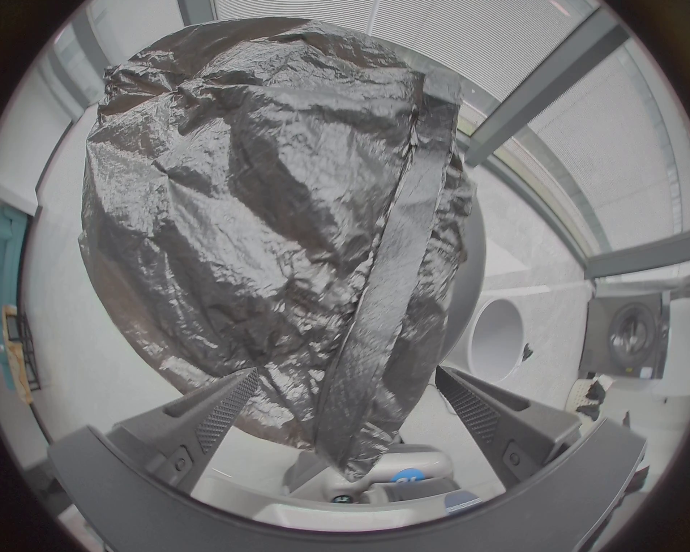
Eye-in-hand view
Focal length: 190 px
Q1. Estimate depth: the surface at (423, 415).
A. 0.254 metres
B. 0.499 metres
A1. B. 0.499 metres

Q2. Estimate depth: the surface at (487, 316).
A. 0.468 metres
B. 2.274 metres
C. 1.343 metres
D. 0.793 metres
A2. A. 0.468 metres

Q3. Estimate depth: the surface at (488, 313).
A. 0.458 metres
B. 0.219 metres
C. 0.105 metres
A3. A. 0.458 metres

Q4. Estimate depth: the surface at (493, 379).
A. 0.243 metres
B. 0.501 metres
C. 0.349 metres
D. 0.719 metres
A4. C. 0.349 metres

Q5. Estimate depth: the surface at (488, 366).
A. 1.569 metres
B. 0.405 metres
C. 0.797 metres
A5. B. 0.405 metres

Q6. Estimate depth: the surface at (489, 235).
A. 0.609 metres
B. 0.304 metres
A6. A. 0.609 metres

